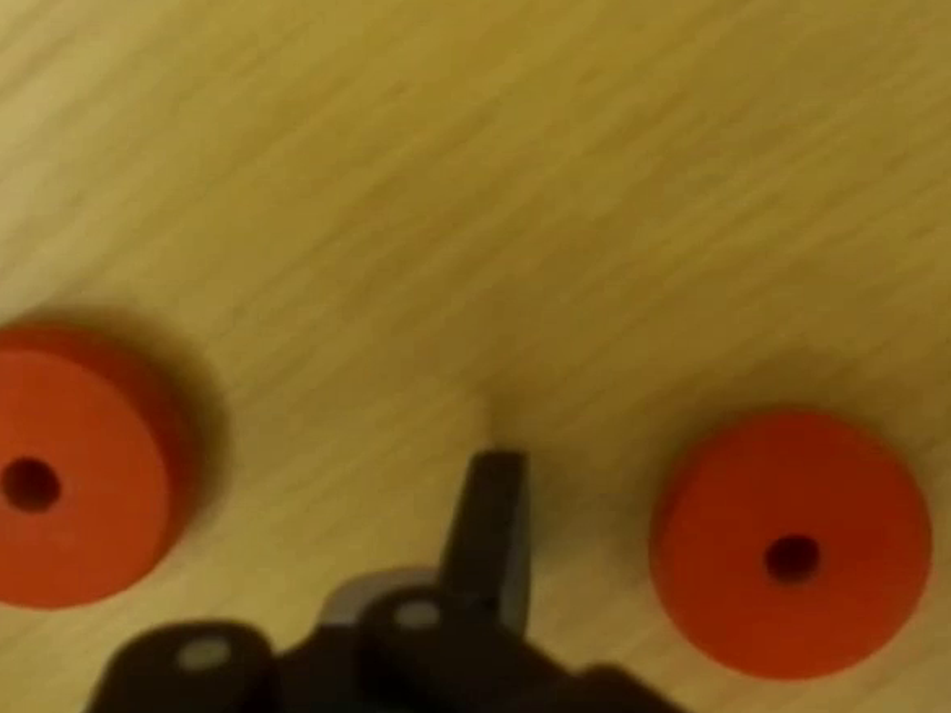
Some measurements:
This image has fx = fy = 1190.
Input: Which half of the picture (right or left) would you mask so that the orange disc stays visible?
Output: left
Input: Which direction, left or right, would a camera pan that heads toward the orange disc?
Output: right
